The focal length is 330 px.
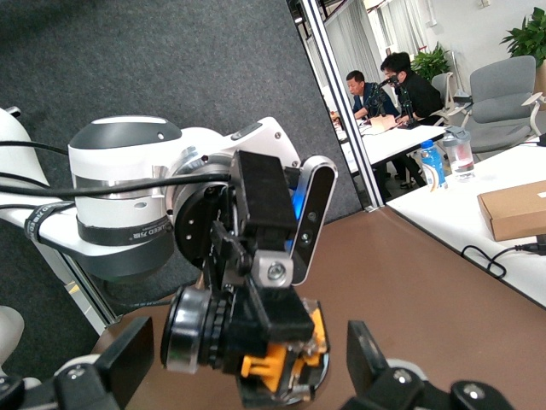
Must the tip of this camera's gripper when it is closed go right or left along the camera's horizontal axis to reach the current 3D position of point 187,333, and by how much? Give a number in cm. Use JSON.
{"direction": "left", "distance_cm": 3.4}

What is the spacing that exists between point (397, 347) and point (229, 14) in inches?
45.50

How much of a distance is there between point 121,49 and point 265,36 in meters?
0.506

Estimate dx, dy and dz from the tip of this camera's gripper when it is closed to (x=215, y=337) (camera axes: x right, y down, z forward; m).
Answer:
(-0.019, 0.007, 0.003)

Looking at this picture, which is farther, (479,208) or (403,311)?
(479,208)

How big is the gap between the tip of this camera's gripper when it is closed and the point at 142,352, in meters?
0.052

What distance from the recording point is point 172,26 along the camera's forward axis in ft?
3.740

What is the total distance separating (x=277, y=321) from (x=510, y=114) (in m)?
3.080

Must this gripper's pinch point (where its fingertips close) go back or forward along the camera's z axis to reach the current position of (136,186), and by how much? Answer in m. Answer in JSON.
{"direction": "forward", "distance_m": 0.107}

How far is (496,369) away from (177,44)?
1.263 metres

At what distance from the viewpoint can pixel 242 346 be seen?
16.0 centimetres

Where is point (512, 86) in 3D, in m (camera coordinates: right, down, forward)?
(1.822, -0.920, 2.510)

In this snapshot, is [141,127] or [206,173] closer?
[206,173]

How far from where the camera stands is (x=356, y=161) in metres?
1.299

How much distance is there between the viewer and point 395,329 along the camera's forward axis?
719 millimetres

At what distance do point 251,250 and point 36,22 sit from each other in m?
1.353

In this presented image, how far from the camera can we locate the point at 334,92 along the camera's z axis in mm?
1216

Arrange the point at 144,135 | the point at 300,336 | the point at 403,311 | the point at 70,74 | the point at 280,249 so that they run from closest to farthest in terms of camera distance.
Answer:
the point at 300,336, the point at 280,249, the point at 144,135, the point at 403,311, the point at 70,74

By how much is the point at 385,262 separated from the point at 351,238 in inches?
9.01

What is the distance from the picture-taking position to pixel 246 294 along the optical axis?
0.172 metres

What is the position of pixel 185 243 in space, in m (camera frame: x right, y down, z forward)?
(-0.073, 0.030, 0.268)

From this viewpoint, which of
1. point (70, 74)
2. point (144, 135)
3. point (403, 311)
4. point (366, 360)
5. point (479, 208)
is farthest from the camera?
point (70, 74)

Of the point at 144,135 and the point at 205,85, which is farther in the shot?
the point at 205,85

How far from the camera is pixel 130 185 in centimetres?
27.2

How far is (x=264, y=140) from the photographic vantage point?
0.288m

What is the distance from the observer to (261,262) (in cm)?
16.2

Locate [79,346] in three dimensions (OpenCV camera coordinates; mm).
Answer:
(-722, 516, 1208)
